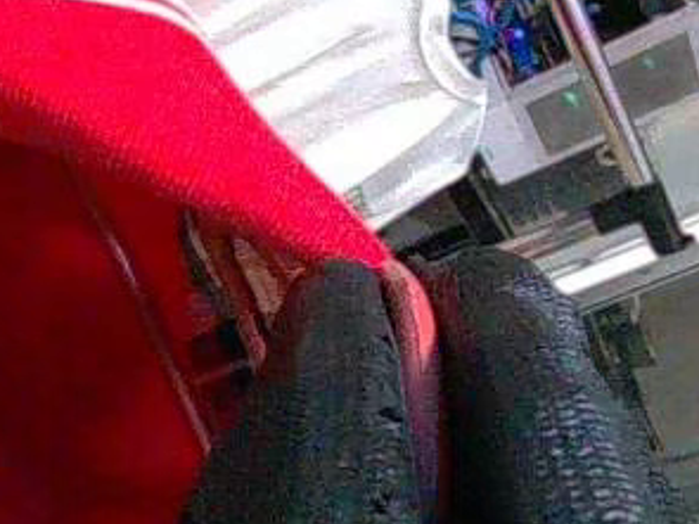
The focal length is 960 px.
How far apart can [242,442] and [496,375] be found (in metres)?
0.019

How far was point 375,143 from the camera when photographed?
73.6 centimetres

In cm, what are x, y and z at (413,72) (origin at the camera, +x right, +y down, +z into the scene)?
(4.7, -14.1, 69.9)

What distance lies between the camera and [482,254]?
0.293ft

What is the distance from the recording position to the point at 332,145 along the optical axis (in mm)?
726

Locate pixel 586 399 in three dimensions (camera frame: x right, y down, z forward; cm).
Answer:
(1.6, 0.9, 6.7)

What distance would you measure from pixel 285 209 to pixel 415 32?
0.566 m

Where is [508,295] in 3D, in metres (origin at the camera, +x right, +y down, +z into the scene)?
(0.013, 0.003, 0.081)

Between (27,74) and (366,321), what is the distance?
3.34 inches

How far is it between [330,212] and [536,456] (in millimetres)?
68

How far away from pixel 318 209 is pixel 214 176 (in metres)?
0.015

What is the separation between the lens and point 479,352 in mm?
74

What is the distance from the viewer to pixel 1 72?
138 millimetres

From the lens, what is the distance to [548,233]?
0.724 meters

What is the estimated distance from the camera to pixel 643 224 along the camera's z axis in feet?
2.409

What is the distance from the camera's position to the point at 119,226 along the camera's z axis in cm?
18.2

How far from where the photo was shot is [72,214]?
18.8cm
